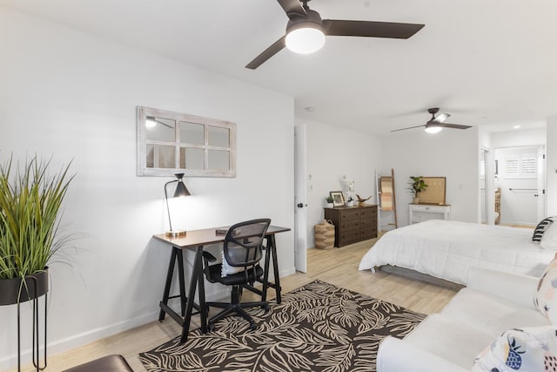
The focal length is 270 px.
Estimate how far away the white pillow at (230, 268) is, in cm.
235.0
